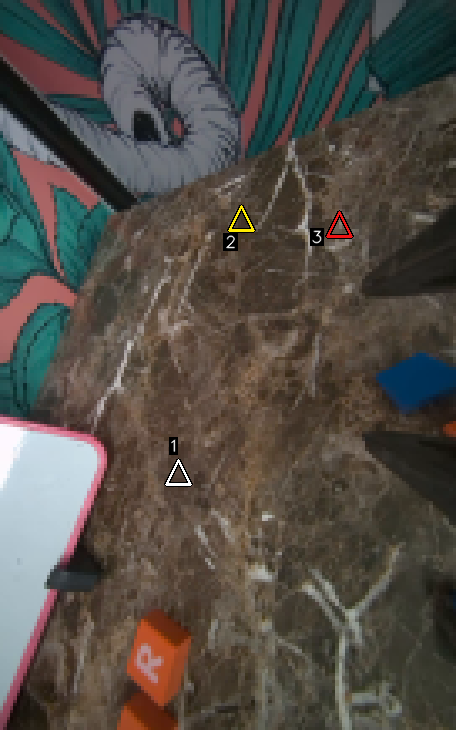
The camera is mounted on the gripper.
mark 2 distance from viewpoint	11.2 inches.
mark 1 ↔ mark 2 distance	10.5 inches.
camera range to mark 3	8.7 inches.
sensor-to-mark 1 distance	8.1 inches.
